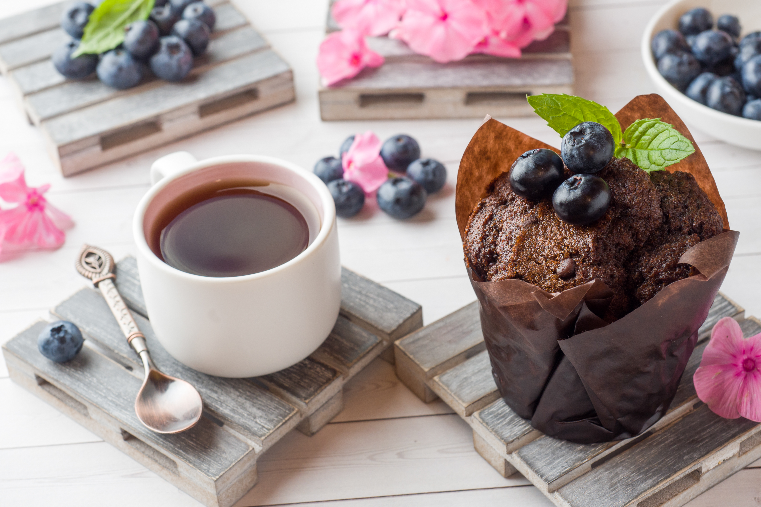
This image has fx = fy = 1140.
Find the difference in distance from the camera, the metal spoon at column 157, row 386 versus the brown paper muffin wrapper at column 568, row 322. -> 48 millimeters
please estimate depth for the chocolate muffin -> 316 millimeters
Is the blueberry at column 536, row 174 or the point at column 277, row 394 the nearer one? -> The blueberry at column 536, row 174
